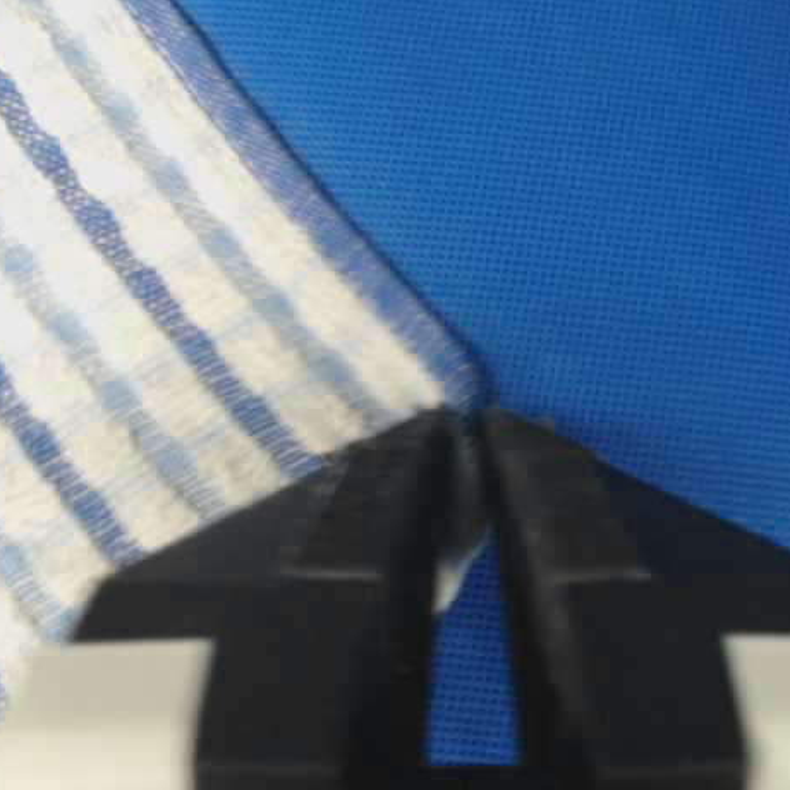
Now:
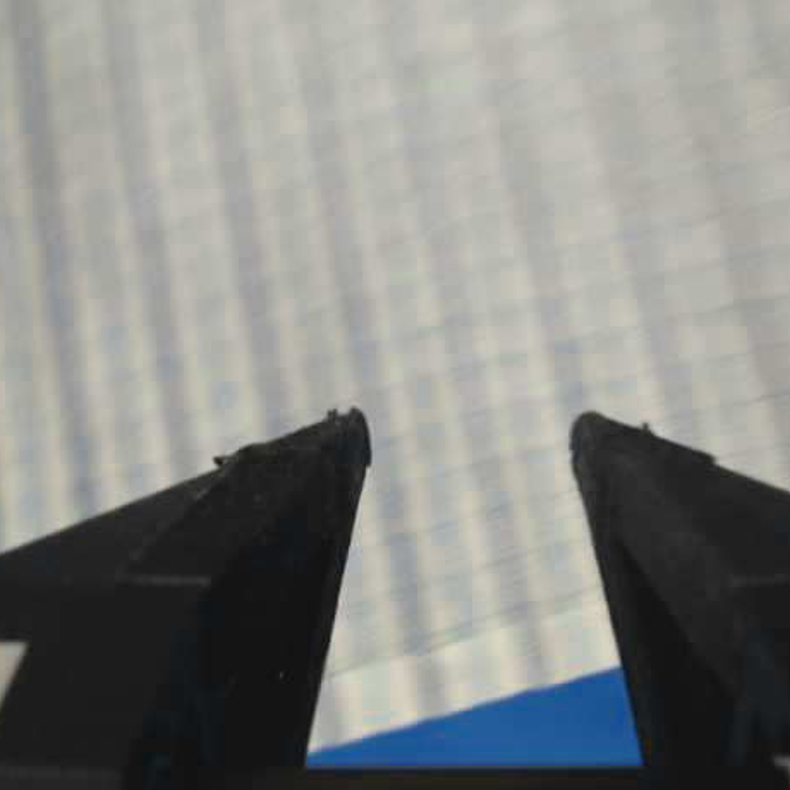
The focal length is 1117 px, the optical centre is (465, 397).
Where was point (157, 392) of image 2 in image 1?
out of view
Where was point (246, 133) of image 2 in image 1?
out of view
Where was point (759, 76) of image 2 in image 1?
out of view
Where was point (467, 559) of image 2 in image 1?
out of view
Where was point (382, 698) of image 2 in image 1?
out of view
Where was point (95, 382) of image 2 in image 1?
out of view
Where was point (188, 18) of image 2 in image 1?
out of view
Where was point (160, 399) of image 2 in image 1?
out of view
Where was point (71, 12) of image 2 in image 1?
out of view
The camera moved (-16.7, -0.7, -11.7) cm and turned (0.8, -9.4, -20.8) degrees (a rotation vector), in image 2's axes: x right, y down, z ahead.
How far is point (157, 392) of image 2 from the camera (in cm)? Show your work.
Match in image 1: out of view, so can't triangulate
Depth ~ 29.9 cm
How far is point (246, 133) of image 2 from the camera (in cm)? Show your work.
Match in image 1: out of view, so can't triangulate
Depth ~ 31.6 cm
